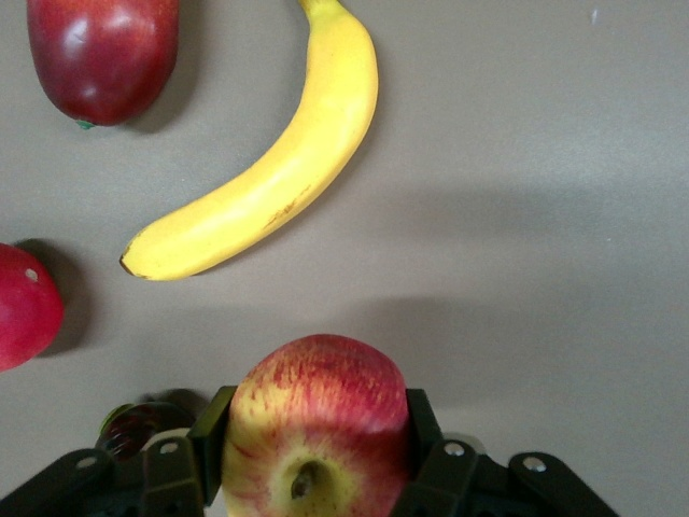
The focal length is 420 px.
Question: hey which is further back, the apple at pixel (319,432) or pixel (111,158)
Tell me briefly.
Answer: The more distant is pixel (111,158).

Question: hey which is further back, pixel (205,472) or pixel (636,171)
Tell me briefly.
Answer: The more distant is pixel (636,171).

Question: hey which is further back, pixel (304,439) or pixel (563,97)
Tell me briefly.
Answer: The more distant is pixel (563,97).

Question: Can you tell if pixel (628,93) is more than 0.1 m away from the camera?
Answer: yes

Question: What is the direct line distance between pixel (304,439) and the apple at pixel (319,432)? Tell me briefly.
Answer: Around 0.005 m, point to point.

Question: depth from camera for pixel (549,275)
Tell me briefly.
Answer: Its depth is about 0.247 m.

